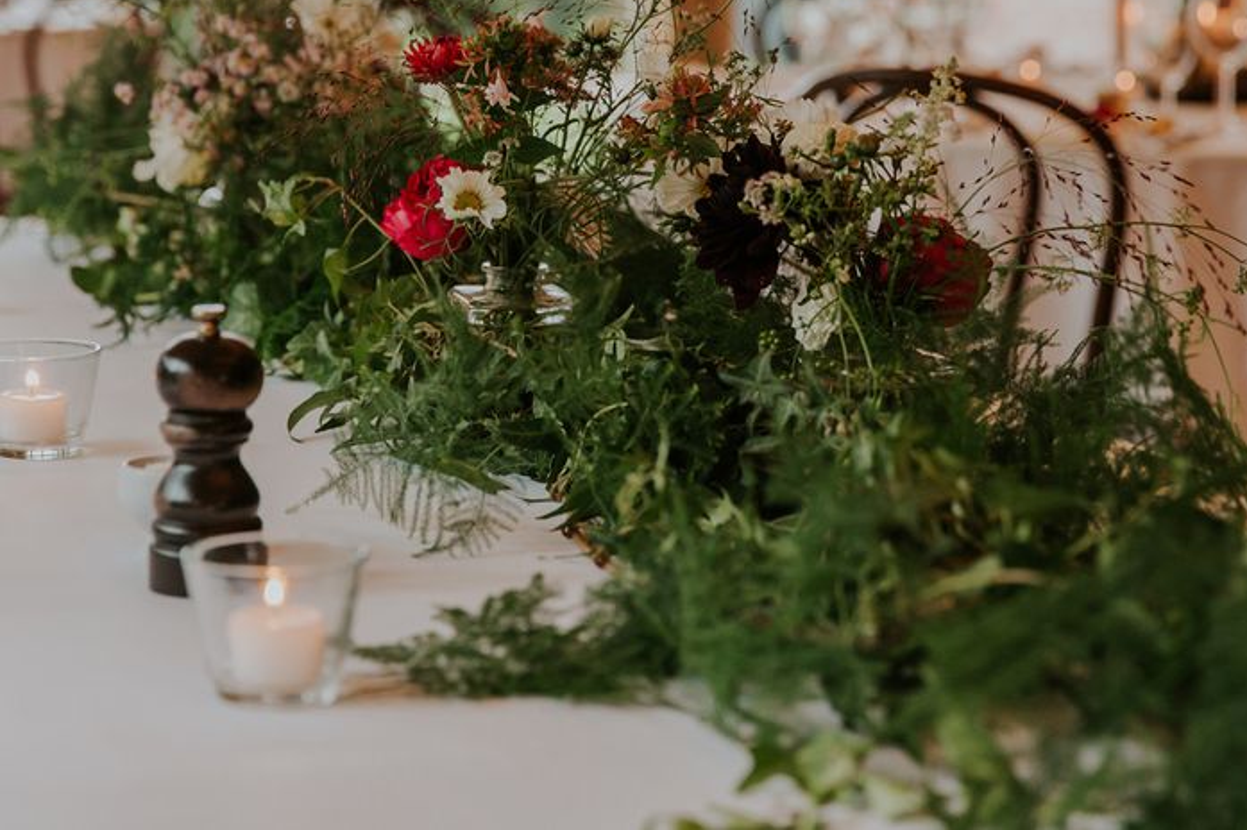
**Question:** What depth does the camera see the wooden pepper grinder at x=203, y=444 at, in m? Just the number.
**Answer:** 1.466

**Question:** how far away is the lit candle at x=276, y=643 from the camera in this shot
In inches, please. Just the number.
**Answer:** 52.3

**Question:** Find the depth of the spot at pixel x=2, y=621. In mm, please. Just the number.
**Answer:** 1423

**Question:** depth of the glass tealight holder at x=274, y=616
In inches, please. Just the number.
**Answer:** 52.4

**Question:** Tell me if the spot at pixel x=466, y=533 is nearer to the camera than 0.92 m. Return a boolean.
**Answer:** False

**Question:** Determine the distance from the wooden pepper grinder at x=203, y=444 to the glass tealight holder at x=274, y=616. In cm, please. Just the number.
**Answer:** 15.5

